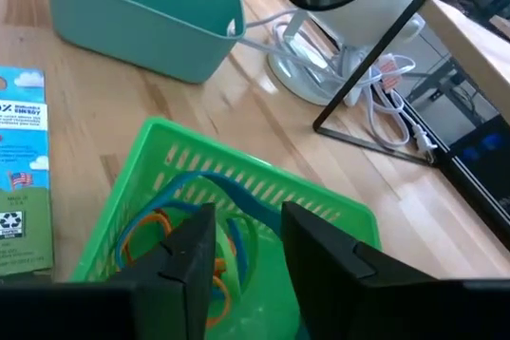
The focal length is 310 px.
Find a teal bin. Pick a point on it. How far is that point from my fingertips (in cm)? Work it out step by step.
Where the fingertips would meet: at (255, 220), depth ≈ 10.9 cm
Teal bin: at (163, 34), depth ≈ 23.7 cm
Forward = object depth - fingertip depth = 23.7 - 10.9 = 12.8 cm
Right of the fingertips ≈ -5.8 cm
Down from the fingertips ≈ -12.1 cm
Straight-line distance = sqrt(forward^2 + right^2 + down^2) = sqrt(12.8^2 + (-5.8)^2 + (-12.1)^2) = 18.5 cm
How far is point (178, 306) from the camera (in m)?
0.051
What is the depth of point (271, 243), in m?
0.220
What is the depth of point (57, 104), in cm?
21.3
